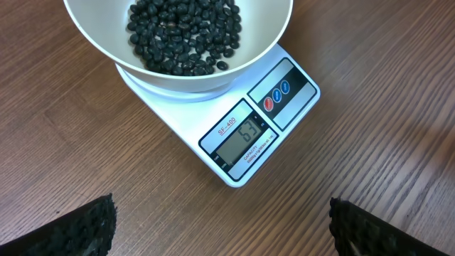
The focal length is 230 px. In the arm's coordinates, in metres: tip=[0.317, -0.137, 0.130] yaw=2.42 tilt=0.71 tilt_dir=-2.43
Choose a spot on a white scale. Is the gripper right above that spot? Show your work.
White scale: pixel (232, 121)
Where the gripper would land: (210, 196)
Error right in the image ≈ 0.020 m
Error up in the image ≈ 0.074 m
Image right, in the arm's axes = (cos(yaw), sin(yaw)) = (cos(2.42), sin(2.42)) = (-0.751, 0.661)
Image up, in the arm's axes = (-sin(yaw), cos(yaw)) = (-0.661, -0.751)
Move = error right × image right + error up × image up = 0.020 × (-0.751, 0.661) + 0.074 × (-0.661, -0.751) = (-0.064, -0.042) m
Target = tip + move = (0.317, -0.137) + (-0.064, -0.042) = (0.253, -0.179) m
Length of the move = √((-0.064)² + (-0.042)²) = 0.077 m
Lined up (within 0.02 m)? 0.077 ≥ 0.02, so no
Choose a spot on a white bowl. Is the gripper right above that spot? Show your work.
White bowl: pixel (100, 16)
Where the gripper would land: (210, 196)
Error right in the image ≈ -0.096 m
Error up in the image ≈ 0.144 m
Image right, in the arm's axes = (cos(yaw), sin(yaw)) = (cos(2.42), sin(2.42)) = (-0.751, 0.661)
Image up, in the arm's axes = (-sin(yaw), cos(yaw)) = (-0.661, -0.751)
Move = error right × image right + error up × image up = -0.096 × (-0.751, 0.661) + 0.144 × (-0.661, -0.751) = (-0.023, -0.172) m
Target = tip + move = (0.317, -0.137) + (-0.023, -0.172) = (0.294, -0.309) m
Length of the move = √((-0.023)² + (-0.172)²) = 0.174 m
Lined up (within 0.02 m)? 0.174 ≥ 0.02, so no
